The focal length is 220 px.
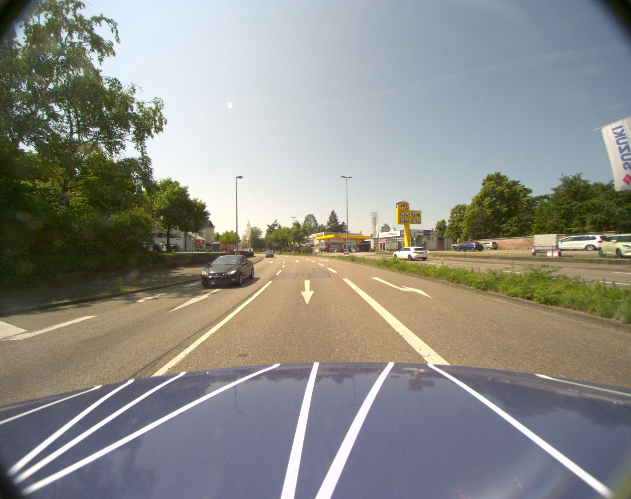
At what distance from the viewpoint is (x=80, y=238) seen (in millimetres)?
12521

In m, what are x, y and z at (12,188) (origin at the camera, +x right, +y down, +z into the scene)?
(-11.11, -2.30, 8.08)

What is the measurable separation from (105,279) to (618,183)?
28811mm

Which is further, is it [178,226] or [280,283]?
[178,226]

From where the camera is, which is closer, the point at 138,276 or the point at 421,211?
the point at 138,276

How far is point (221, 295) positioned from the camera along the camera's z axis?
8580 mm

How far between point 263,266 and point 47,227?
45.5ft

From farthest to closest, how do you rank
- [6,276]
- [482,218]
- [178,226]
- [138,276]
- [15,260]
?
[482,218], [178,226], [138,276], [15,260], [6,276]

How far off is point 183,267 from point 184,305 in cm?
1552

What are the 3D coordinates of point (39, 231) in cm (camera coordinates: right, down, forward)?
(-1166, -87, 931)

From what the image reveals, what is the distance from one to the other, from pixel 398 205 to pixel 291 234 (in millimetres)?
31710

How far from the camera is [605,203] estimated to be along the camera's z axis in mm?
27687

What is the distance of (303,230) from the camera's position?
54716mm

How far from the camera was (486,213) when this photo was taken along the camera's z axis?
4868 cm

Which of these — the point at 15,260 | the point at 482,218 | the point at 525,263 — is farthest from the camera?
the point at 482,218

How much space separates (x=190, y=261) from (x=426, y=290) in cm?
2161

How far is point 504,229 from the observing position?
165 feet

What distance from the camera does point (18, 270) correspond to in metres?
8.91

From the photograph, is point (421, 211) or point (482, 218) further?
point (482, 218)

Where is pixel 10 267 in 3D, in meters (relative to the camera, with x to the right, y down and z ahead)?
(-12.01, 0.61, 8.68)

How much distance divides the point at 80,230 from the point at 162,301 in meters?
7.92

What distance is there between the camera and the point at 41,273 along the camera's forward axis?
9671 millimetres

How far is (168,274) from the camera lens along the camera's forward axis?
1535 centimetres
